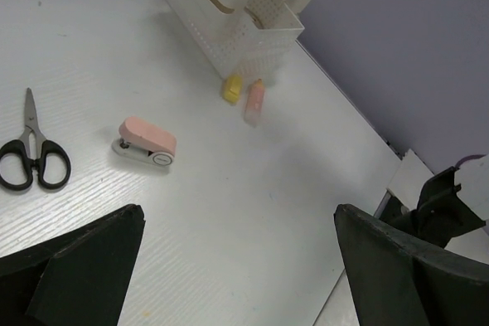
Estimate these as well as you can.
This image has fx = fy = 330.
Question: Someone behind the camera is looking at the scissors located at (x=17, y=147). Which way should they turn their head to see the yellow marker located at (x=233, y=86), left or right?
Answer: right

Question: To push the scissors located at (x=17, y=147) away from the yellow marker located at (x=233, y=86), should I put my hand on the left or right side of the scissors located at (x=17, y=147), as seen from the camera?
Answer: right

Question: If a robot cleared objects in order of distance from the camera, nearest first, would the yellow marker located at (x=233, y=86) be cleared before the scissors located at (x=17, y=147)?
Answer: no

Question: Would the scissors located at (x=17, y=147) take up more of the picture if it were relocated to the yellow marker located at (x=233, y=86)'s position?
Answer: no

